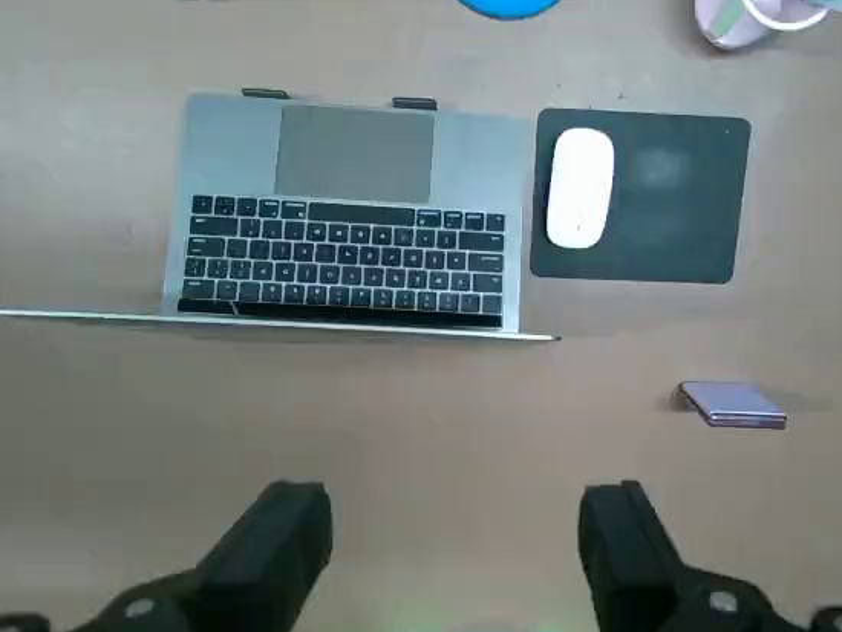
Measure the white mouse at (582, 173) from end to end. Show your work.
True size: about 11.2 cm
Edges: (572, 248), (588, 129)
Size in pixels = sqrt((588 - 572)^2 + (248 - 129)^2) = 120 px
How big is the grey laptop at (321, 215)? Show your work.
True size: about 30.1 cm
Edges: (176, 206), (521, 228)
Size in pixels = sqrt((521 - 176)^2 + (228 - 206)^2) = 346 px
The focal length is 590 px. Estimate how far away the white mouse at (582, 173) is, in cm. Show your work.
Depth = focal length * true size / size in pixels = 590 * 11.2 / 120 = 55.1 cm
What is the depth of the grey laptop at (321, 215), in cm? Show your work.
Depth = focal length * true size / size in pixels = 590 * 30.1 / 346 = 51.3 cm
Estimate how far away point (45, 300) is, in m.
0.58
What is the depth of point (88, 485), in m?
0.63
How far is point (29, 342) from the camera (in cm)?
58.9
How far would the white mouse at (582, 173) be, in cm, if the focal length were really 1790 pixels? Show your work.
Depth = focal length * true size / size in pixels = 1790 * 11.2 / 120 = 167.1 cm
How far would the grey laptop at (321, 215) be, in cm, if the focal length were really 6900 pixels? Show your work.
Depth = focal length * true size / size in pixels = 6900 * 30.1 / 346 = 600.3 cm
